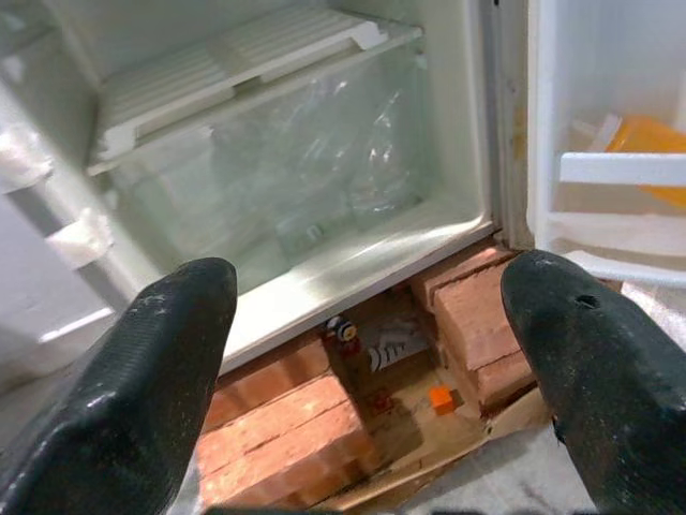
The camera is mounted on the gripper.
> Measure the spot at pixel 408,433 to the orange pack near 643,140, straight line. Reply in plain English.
That's roughly 0.463 metres.
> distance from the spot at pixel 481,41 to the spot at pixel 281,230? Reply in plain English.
Best guess: 0.307 metres.
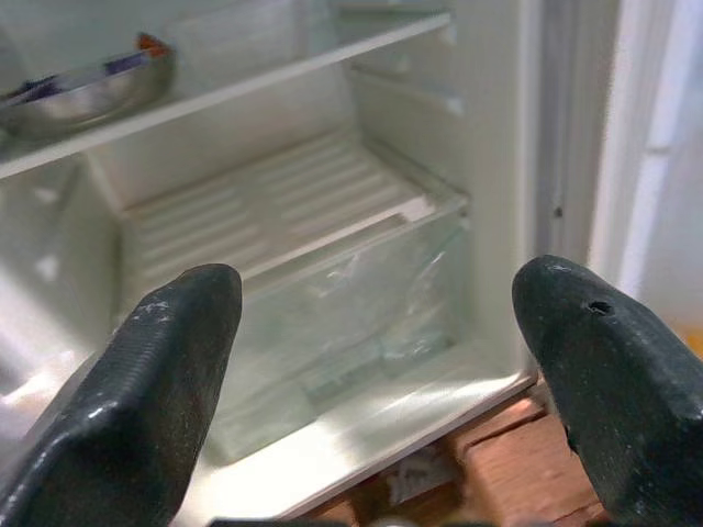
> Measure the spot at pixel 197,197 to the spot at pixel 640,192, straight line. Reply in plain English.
That's roughly 0.485 metres.
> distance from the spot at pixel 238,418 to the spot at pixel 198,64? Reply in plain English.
Best guess: 0.378 metres.
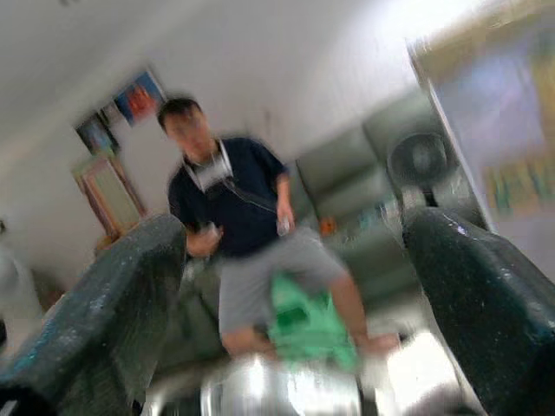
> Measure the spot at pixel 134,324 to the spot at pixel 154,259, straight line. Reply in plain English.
That's roughly 0.014 metres.
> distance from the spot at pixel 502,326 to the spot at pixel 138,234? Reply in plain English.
Best guess: 0.077 metres.
